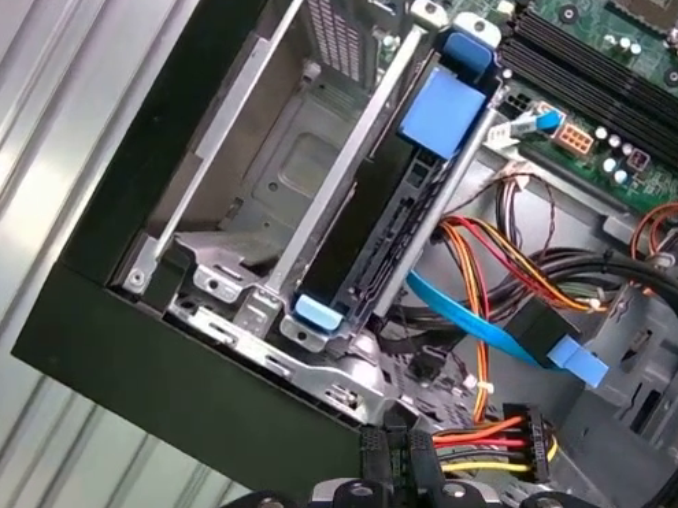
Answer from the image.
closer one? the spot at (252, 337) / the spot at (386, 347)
the spot at (252, 337)

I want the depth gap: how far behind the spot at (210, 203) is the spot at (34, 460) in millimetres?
80 millimetres

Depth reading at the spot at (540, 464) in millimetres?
168 millimetres

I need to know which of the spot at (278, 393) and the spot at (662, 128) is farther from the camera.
the spot at (662, 128)

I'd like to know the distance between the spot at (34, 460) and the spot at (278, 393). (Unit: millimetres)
283 millimetres

